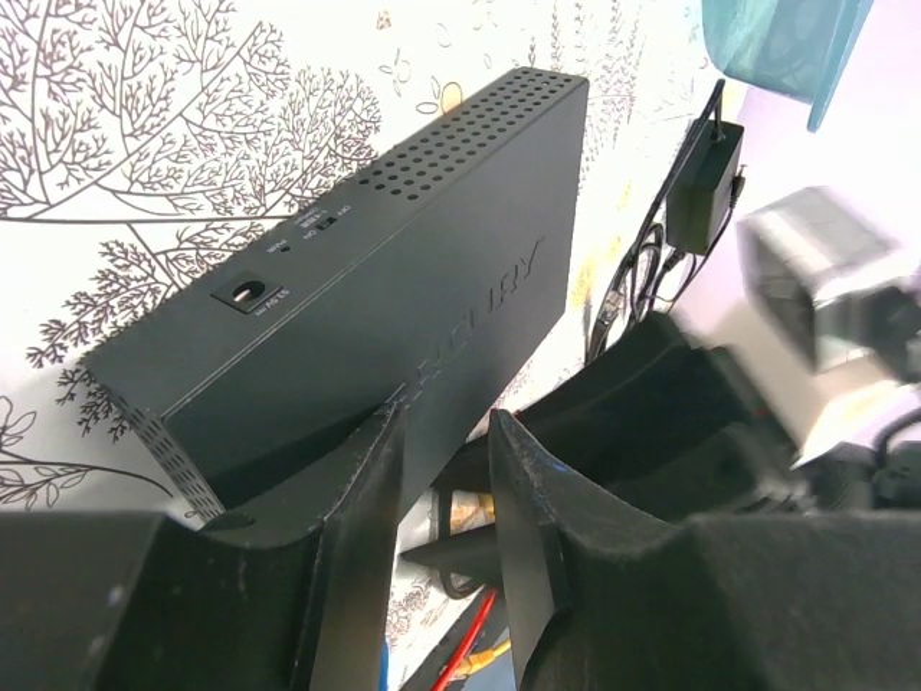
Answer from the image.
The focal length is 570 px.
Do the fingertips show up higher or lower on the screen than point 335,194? The fingertips are lower in the photo.
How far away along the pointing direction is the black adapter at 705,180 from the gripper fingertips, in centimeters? About 28.2 cm along the axis.
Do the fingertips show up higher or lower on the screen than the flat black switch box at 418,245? The fingertips are lower in the image.
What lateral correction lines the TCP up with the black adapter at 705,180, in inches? Should be 7.5 in right.
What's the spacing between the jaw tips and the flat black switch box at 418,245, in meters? Close to 0.047 m.
